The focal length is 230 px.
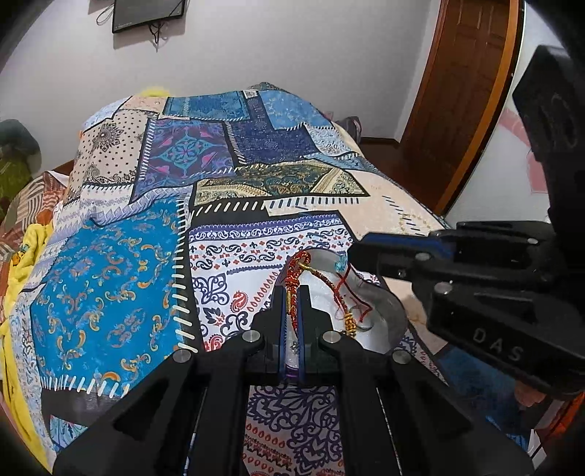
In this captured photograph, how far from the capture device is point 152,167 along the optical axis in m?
0.365

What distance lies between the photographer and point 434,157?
1.526 metres

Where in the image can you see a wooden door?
(464, 91)

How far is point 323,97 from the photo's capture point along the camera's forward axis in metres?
1.377

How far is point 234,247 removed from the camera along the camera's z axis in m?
0.199

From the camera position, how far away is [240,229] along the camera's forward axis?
0.701 ft

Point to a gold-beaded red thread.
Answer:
(348, 322)

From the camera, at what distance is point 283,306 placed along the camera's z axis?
3.89 inches

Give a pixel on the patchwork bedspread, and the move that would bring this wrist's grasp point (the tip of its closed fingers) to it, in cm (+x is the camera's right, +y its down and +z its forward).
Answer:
(146, 256), offset (-14.7, -1.4, 5.9)

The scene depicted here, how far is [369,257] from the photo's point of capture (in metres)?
0.119

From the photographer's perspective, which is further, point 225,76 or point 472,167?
point 225,76

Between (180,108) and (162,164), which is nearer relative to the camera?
(162,164)

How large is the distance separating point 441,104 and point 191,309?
2050 mm

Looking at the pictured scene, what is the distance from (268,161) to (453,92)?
1.772 m

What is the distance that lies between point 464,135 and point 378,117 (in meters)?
0.780

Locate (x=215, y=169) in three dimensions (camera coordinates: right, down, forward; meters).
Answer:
(-0.141, -0.120, 0.380)

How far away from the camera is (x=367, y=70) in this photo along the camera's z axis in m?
1.289

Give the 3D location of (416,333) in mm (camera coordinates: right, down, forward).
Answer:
(108, 86, 163)

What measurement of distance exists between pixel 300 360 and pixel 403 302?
15.4 centimetres

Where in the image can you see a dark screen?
[146, 14]

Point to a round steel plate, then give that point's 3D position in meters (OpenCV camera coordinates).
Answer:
[384, 311], at (0.067, 0.056, 0.149)

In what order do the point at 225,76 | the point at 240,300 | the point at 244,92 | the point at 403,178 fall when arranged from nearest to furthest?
the point at 240,300 → the point at 244,92 → the point at 225,76 → the point at 403,178
